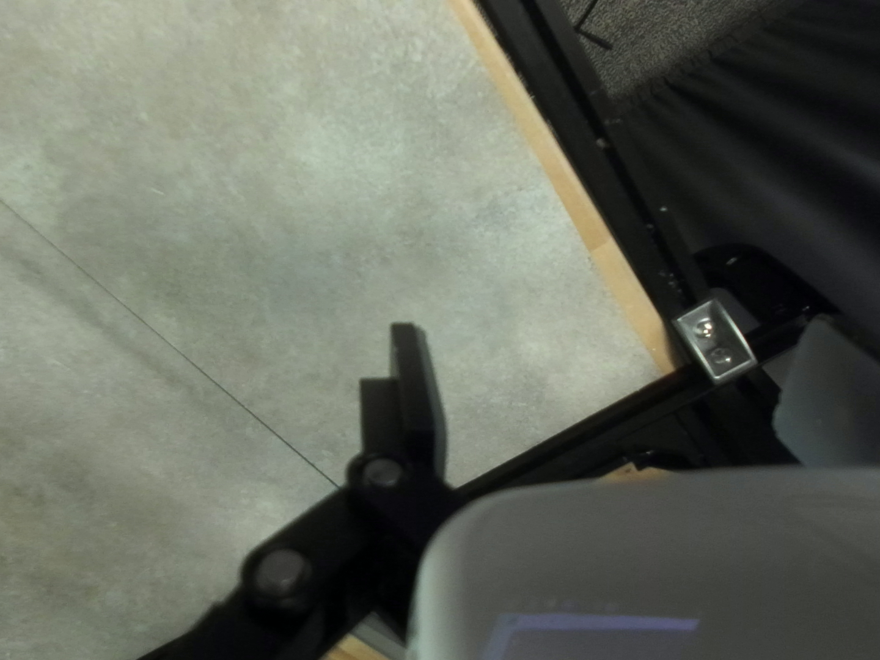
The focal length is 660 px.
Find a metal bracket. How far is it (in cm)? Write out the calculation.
Location: (705, 324)
Opposite edges: (693, 307), (737, 375)
Span in pixels = sqrt((737 - 693)^2 + (375 - 307)^2) = 81 px
Real span: about 3.4 cm
Depth = focal length * real span / span in pixels = 660 * 3.4 / 81 = 27.7 cm
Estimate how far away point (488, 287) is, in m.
0.270
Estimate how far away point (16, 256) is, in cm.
25.2
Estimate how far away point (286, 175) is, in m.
0.239
